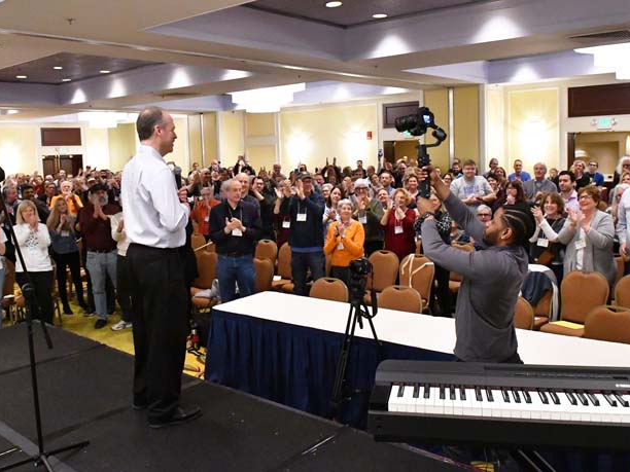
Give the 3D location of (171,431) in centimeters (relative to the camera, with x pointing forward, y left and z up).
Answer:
(299, 67, -91)

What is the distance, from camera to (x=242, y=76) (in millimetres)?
10514

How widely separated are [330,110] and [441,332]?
46.5 ft

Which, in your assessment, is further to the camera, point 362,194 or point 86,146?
point 86,146

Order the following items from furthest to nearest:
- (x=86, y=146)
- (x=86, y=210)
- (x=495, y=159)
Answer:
(x=86, y=146) > (x=495, y=159) > (x=86, y=210)

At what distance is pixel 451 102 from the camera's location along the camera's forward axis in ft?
42.7

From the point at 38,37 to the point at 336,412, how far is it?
16.9ft

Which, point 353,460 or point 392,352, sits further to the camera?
point 392,352

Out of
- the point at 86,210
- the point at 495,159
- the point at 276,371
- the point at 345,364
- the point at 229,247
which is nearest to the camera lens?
the point at 345,364

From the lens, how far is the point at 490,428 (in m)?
1.94

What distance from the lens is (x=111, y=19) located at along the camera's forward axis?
5802mm

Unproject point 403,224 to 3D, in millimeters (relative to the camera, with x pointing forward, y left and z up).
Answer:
(6617, -908, 117)

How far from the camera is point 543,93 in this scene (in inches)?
541

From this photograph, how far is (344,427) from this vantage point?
2943mm

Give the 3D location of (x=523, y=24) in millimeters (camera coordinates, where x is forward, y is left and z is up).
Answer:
(7340, -2381, 2423)

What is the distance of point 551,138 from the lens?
45.5 ft

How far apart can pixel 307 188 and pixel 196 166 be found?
9358 millimetres

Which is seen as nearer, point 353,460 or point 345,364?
point 353,460

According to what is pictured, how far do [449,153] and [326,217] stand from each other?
6.65 meters

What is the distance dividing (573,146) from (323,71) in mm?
6851

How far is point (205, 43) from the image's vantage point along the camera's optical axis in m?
7.14

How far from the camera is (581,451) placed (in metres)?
1.91

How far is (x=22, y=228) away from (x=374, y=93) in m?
11.0
